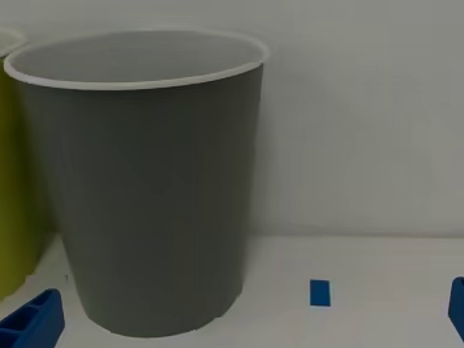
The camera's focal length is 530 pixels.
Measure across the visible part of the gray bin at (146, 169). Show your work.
Real span ~ 28.1 cm
Edges: (136, 32), (136, 335)
Apparent span = 335 - 32 = 303 px
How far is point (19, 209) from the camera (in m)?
0.487
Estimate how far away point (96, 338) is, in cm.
44.7
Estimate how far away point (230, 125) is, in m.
0.391
